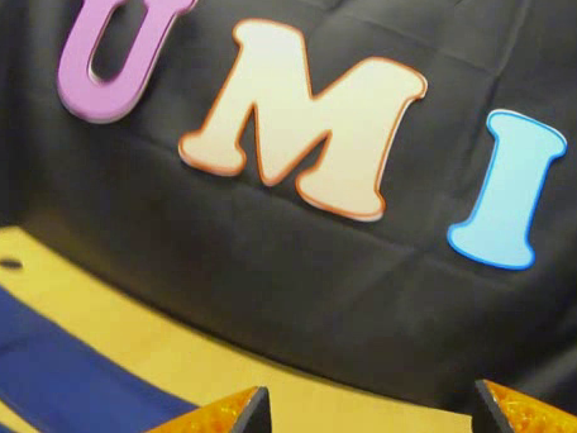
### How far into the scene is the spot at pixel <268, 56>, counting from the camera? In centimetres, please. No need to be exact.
64 centimetres.

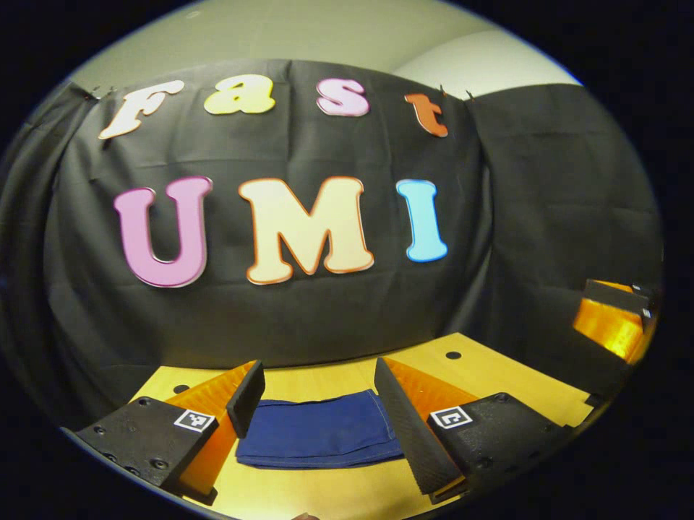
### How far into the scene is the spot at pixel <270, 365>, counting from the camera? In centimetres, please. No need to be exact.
57 centimetres.

